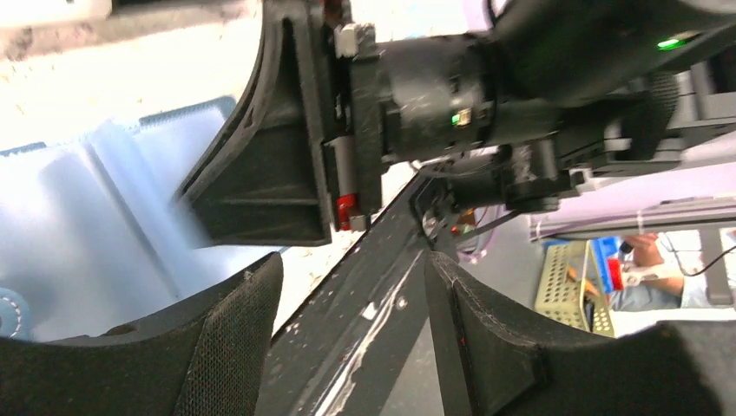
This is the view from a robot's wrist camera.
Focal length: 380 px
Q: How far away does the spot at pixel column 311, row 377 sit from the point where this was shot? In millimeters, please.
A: I'd say 261 mm.
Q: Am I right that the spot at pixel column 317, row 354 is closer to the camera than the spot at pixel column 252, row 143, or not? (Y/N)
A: N
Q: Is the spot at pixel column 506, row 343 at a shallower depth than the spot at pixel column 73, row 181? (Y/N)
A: Y
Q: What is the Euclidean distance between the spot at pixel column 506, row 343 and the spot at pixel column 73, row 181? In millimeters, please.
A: 191 mm or so.
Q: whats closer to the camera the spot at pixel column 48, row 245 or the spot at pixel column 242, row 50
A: The spot at pixel column 48, row 245, it seems.
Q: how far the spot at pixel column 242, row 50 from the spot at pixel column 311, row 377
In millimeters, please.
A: approx 228 mm
